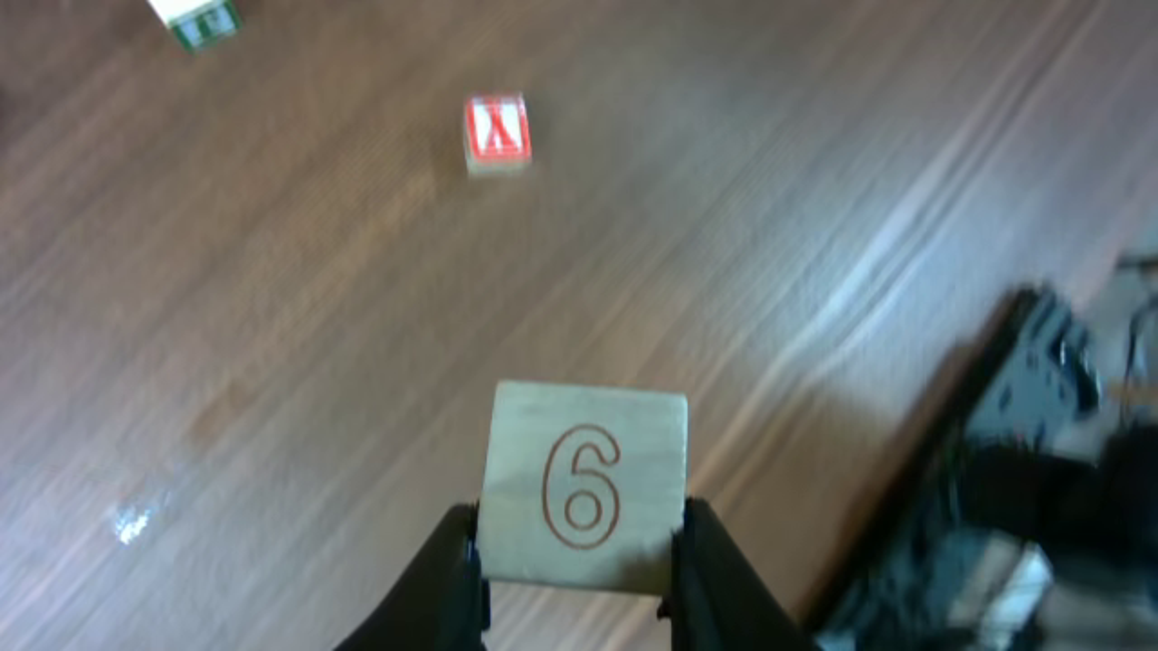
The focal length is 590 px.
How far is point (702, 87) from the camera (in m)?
0.356
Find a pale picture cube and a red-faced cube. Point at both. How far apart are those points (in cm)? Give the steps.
Pale picture cube: at (581, 505), depth ≈ 9.0 cm
Red-faced cube: at (496, 138), depth ≈ 29.6 cm
Gap in the image plane ≈ 13.0 cm
Depth gap = 29.6 − 9.0 = 20.6 cm
Total distance = √(gap in the image plane² + depth gap²) = √(13.0² + 20.6²) = 24.4 cm
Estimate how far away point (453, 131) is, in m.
0.319
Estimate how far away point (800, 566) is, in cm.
37.9
